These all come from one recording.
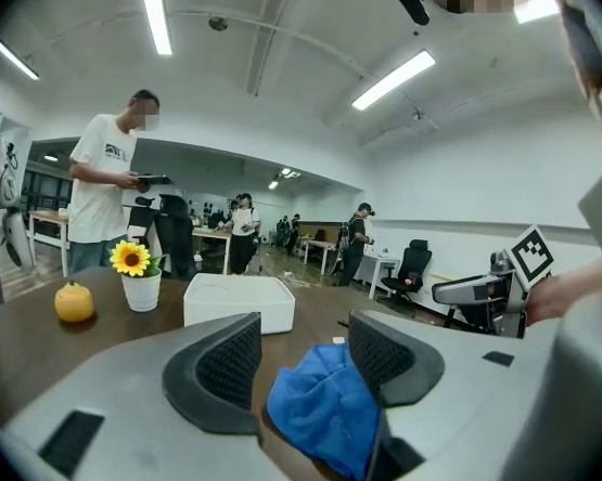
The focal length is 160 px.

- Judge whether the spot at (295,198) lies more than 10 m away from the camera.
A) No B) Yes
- A)
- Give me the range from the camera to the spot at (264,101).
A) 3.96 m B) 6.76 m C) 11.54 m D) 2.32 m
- D)
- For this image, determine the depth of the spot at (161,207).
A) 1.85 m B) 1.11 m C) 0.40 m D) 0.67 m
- B)
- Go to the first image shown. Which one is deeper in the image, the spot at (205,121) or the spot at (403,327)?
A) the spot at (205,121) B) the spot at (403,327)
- A)
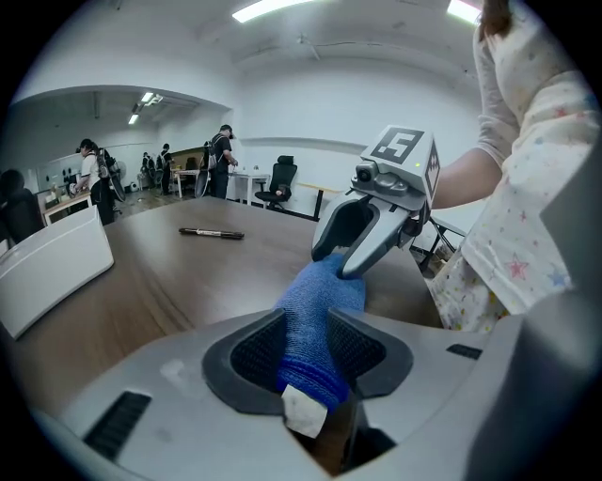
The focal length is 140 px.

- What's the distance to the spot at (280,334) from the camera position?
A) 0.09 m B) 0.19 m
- A)
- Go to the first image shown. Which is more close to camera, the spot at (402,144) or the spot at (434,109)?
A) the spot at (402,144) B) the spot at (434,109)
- B)
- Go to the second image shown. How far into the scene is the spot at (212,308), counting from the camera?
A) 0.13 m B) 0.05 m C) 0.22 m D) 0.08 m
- A)
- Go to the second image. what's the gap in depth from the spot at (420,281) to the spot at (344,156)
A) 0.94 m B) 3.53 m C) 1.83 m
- C)
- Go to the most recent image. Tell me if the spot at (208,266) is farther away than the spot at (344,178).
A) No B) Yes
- A)
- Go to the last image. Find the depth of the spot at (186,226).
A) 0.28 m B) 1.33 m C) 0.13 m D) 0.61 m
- A)
